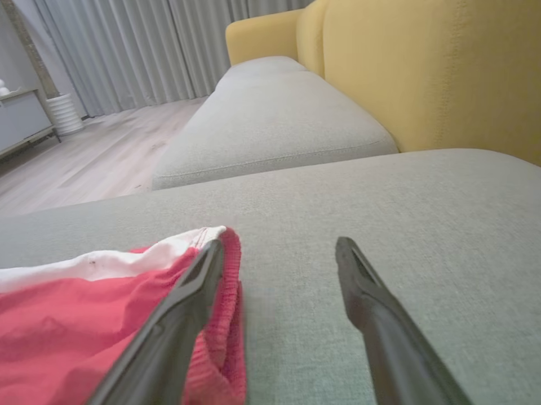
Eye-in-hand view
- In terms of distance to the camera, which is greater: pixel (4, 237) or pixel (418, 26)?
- Pixel (418, 26)
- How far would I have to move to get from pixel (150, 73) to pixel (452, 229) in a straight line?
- 391.0 cm
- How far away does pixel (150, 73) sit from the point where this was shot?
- 344.6 cm
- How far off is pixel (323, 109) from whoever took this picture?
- 71.9 cm
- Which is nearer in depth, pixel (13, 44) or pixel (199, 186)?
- Pixel (199, 186)
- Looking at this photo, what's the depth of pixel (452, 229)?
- 24.2 cm
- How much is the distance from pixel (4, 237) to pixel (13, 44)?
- 350.0 cm
